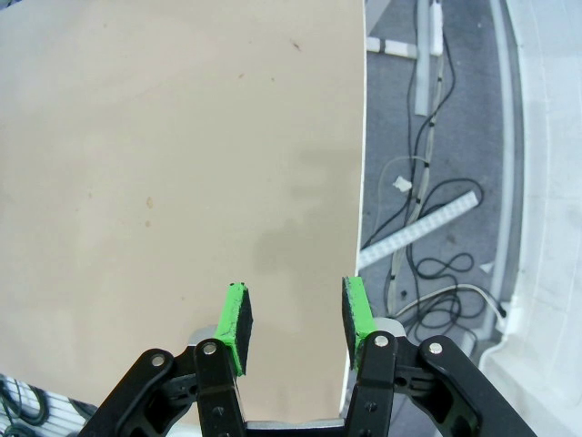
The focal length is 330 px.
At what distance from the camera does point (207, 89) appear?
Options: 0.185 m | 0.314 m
0.314 m

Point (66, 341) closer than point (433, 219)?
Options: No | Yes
Yes

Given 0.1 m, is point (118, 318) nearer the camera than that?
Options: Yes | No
No

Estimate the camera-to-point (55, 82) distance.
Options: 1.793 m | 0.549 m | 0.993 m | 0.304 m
0.304 m

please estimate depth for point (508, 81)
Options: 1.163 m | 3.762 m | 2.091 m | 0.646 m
1.163 m

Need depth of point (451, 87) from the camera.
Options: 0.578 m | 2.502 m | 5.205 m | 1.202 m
1.202 m

